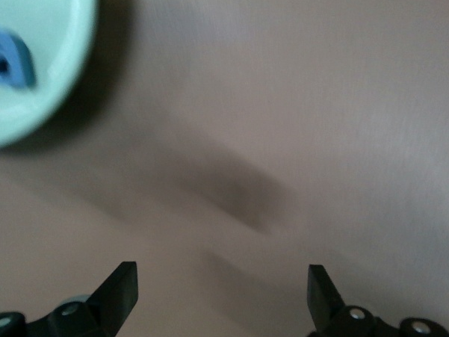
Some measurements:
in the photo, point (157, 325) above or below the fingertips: Below.
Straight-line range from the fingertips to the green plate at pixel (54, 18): 184 mm.
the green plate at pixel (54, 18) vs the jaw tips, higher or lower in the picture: Higher.
